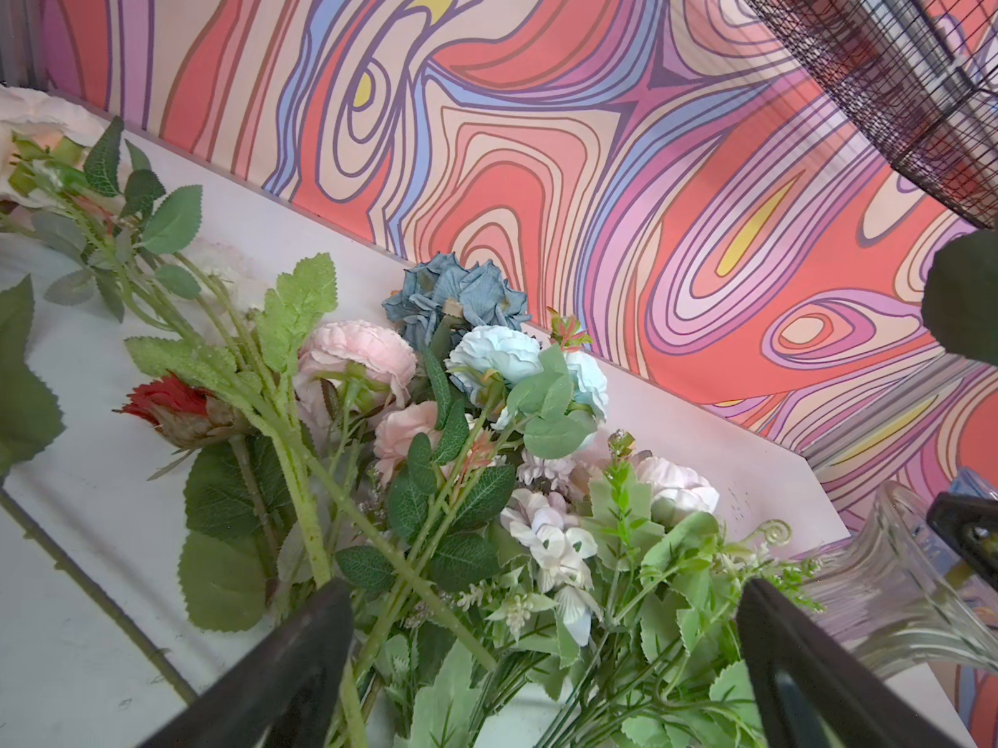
Which way should the gripper move sideways to bump into the vase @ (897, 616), left or right, from the camera's view? Answer: right
As seen from the camera, a string stretched from the gripper to the vase would run in which direction, right or left? Answer: right
